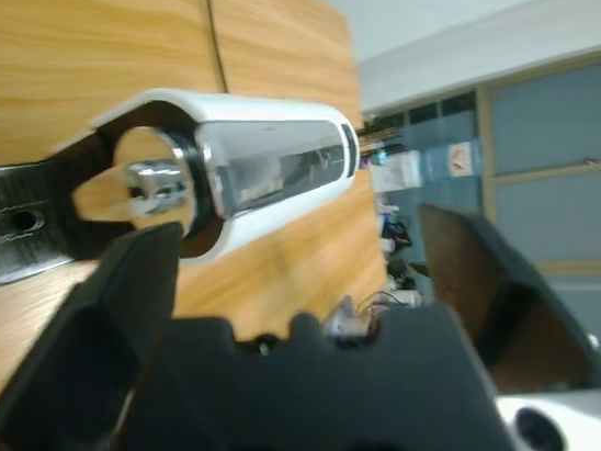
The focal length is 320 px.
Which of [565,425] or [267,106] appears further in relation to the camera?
[267,106]

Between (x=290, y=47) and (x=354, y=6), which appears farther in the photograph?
(x=354, y=6)

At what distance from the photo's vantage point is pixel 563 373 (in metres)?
0.066

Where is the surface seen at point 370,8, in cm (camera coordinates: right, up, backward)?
(44.6, 139.1, -218.2)

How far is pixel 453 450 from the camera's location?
0.039 m

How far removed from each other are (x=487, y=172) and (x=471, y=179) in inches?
3.94

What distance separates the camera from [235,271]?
47.4 cm

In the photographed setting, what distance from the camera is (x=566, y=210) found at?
78.76 inches

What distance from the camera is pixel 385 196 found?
2.486 m

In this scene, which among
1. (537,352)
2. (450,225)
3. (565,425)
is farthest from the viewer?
(450,225)

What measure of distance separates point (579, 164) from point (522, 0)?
0.958 meters

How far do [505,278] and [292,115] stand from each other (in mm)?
190

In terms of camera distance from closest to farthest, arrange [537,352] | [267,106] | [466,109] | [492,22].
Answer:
[537,352] → [267,106] → [492,22] → [466,109]

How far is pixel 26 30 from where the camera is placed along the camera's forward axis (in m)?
0.279

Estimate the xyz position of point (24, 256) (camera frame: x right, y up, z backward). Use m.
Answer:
(-0.212, -0.023, -0.242)

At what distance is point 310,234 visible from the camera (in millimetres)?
679

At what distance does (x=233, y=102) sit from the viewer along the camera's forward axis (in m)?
0.196

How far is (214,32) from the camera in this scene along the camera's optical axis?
0.481 meters

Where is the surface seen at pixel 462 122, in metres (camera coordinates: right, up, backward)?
(1.042, 0.662, -2.168)

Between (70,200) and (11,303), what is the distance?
9.6cm

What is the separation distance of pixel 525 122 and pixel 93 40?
232.3 cm

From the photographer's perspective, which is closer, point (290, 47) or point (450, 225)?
point (450, 225)

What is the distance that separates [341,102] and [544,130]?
1739 millimetres
